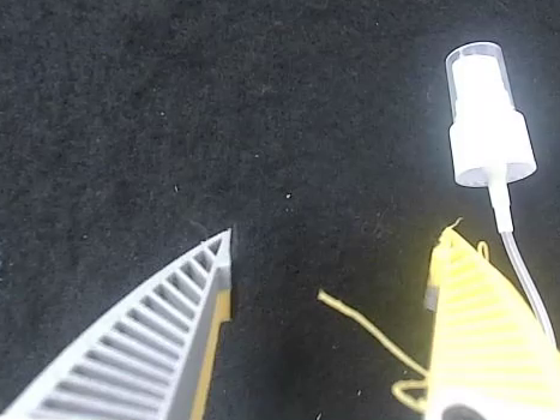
distance from camera to the point at column 122, row 191 (centimetres)? -> 15.8 centimetres
Quick one: how much further out is the point at column 405, row 13 than the point at column 97, row 202 (centimetres)? -> 2.4 centimetres
camera to the point at column 372, row 377 distance pls
I need it in centimetres. -> 15.3 centimetres
I'm wondering how far the point at column 254, row 207 is from the point at column 97, row 202. I need it in centimetres. -> 4.4 centimetres
Tell me how far into the scene the point at column 254, row 207 sits, measured from the camera. I need it in centimetres. -> 16.1 centimetres
depth from camera for the point at column 241, row 385
I need it in centimetres. -> 15.0 centimetres
From the point at column 372, row 377, how far is the point at column 331, row 336 (centimetres)? -> 1.5 centimetres
Under 20 centimetres from the camera, the point at column 331, row 336? (yes/no) -> yes
